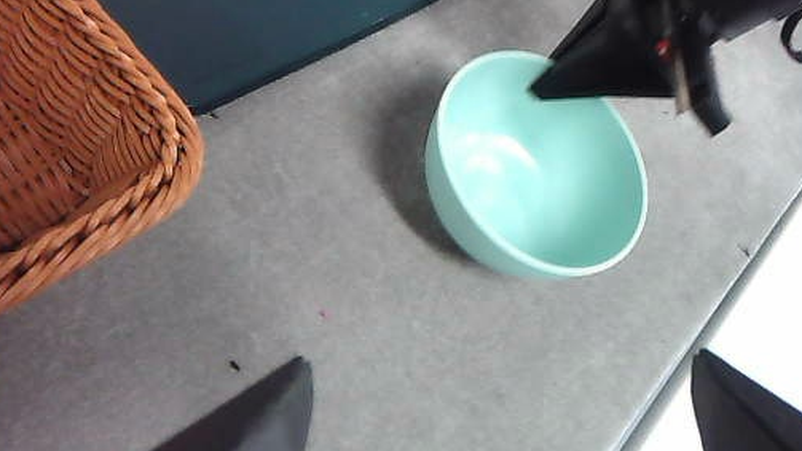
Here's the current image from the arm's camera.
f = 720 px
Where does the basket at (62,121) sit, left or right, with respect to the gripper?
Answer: left
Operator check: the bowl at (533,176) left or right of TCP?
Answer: right
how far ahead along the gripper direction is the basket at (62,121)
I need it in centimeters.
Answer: 18
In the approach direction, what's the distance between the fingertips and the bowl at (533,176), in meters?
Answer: 0.29
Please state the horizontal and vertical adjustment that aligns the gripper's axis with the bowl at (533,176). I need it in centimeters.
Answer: right: 2 / down: 6
